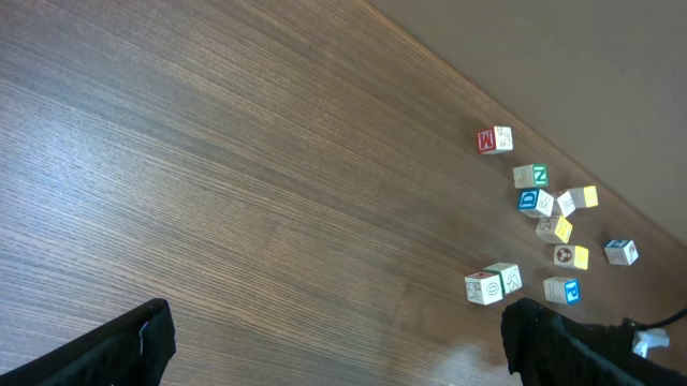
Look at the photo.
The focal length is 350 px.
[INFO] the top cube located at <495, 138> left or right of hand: right
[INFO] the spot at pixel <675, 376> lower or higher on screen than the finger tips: lower
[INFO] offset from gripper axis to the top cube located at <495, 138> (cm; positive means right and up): (19.2, -5.9)
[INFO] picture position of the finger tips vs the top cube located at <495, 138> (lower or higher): lower
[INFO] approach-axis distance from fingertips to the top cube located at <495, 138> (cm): 35.5
